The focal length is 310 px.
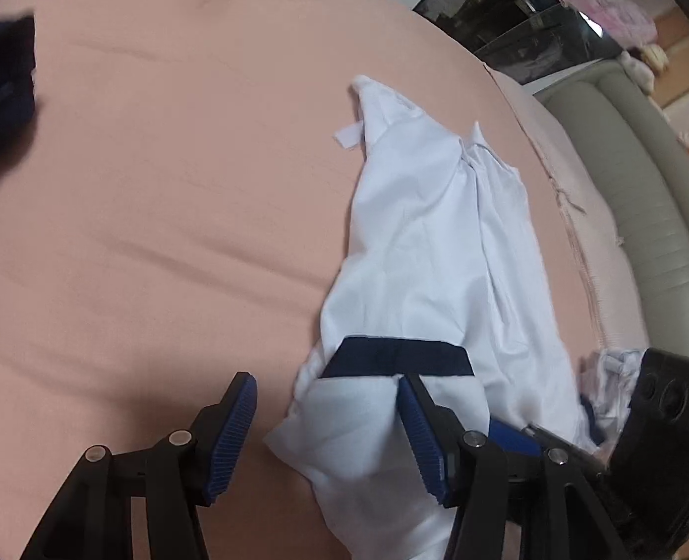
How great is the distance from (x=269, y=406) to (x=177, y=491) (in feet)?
0.249

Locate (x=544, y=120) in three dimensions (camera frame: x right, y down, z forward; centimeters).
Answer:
(66.6, -53.6, 75.4)

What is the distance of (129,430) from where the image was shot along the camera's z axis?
8.8 centimetres

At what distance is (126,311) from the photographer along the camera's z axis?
10.5 cm

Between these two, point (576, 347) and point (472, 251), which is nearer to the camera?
point (472, 251)

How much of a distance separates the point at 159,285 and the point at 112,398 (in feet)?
0.175

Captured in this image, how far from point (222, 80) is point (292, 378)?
0.693 feet

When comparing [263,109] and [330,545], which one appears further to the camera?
[263,109]

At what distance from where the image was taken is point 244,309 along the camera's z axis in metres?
0.134

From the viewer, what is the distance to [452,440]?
0.073 meters

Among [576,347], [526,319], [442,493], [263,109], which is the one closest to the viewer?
[442,493]

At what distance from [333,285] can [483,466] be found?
0.389ft

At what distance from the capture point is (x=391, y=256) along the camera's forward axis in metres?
0.166

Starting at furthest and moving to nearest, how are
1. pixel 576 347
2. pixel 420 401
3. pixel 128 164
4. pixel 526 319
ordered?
pixel 576 347 → pixel 526 319 → pixel 128 164 → pixel 420 401

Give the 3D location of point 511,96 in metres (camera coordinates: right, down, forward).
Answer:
(0.540, -0.592, 0.744)

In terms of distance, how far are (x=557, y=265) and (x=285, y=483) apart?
0.468 metres

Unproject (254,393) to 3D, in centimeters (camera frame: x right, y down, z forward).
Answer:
(-3.3, 4.1, 10.4)

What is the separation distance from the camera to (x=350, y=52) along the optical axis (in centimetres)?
29.8

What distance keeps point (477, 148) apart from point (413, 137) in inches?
3.93

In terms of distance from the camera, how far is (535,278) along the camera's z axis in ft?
0.975

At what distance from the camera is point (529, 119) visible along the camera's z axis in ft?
2.267

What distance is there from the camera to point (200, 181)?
0.474ft

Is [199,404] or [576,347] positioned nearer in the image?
[199,404]
